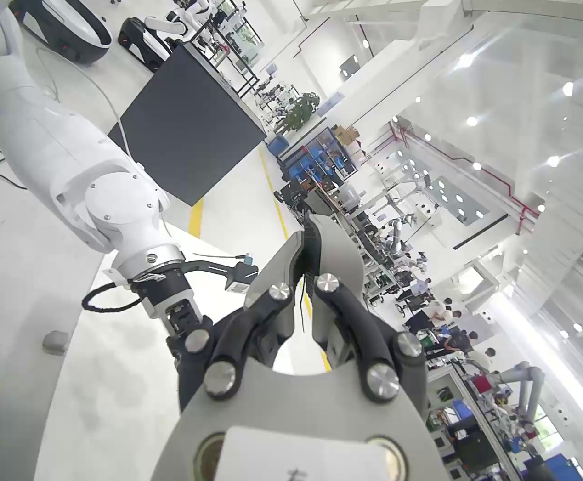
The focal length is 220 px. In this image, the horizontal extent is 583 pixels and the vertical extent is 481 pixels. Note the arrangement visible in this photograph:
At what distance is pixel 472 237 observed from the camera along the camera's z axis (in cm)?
515.1

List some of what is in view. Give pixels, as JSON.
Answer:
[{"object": "black held zip tie", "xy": [299, 307]}]

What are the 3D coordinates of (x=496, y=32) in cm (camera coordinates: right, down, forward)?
(306.9, -307.3, 268.1)

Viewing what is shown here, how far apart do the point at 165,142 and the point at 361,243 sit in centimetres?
345.0

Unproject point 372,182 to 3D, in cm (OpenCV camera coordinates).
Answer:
(219.3, -157.8, 579.6)

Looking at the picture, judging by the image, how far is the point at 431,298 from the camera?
4908 millimetres

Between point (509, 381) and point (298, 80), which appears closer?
point (509, 381)

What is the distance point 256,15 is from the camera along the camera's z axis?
4716mm

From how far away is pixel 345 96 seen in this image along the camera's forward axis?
414.3 cm

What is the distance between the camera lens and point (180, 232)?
66.7cm

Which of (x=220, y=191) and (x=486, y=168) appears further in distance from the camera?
(x=486, y=168)

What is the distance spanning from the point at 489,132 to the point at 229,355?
596.8 centimetres

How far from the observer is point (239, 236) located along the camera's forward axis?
7.963 feet

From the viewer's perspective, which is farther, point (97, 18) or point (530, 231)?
point (530, 231)

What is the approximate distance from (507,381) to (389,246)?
277.9cm

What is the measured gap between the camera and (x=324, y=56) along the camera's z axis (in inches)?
214.51

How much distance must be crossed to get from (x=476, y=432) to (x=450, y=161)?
18.125ft

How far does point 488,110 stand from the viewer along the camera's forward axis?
3683mm
